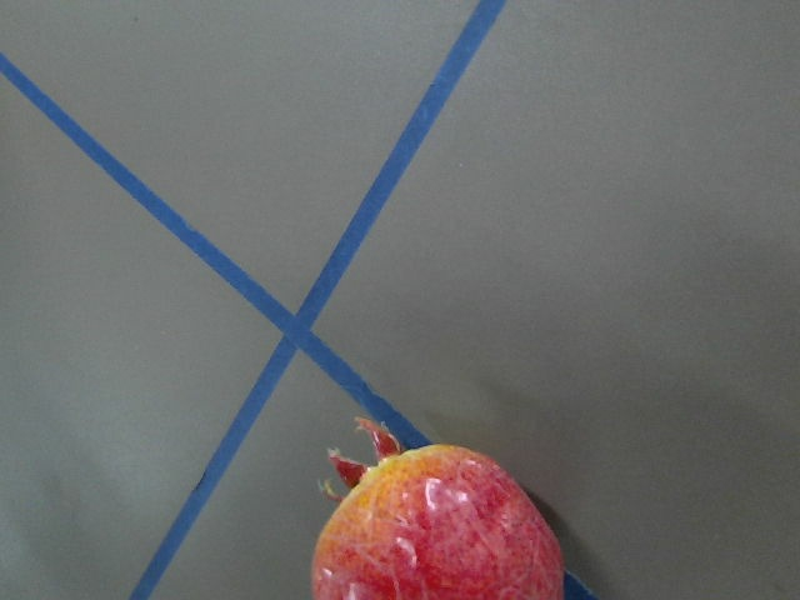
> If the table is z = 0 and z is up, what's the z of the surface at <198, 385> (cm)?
Around 0.0 centimetres.
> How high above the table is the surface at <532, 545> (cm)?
Around 3.7 centimetres.
